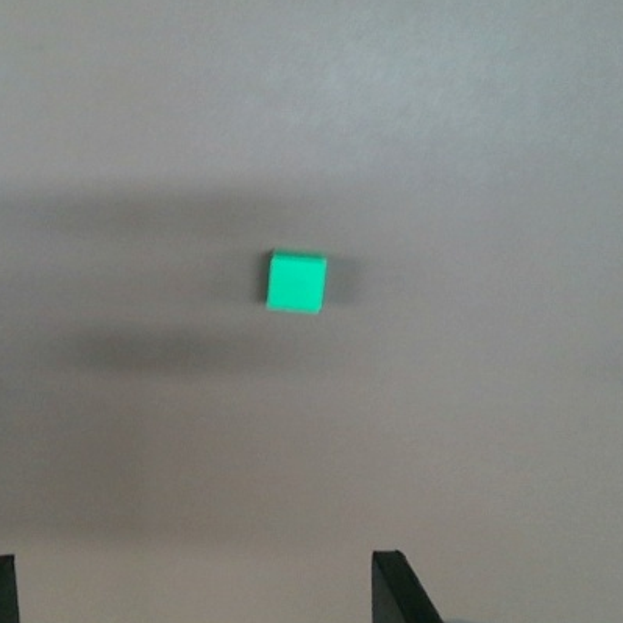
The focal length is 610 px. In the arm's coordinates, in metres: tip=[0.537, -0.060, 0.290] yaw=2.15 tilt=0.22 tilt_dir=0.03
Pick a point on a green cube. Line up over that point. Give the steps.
Green cube: pixel (299, 277)
Spot straight below the gripper: (262, 303)
Offset right in the image ≈ 0.026 m
Offset up in the image ≈ 0.026 m
Image right, in the arm's axes = (cos(yaw), sin(yaw)) = (cos(2.15), sin(2.15)) = (-0.547, 0.837)
Image up, in the arm's axes = (-sin(yaw), cos(yaw)) = (-0.837, -0.547)
Move = offset right × image right + offset up × image up = 0.026 × (-0.547, 0.837) + 0.026 × (-0.837, -0.547) = (-0.036, 0.008) m
Target = tip + move = (0.537, -0.060) + (-0.036, 0.008) = (0.501, -0.052) m
Length of the move = √((-0.036)² + 0.008²) = 0.037 m
Lined up to begin with (within 0.02 m)? 0.037 ≥ 0.02, so no
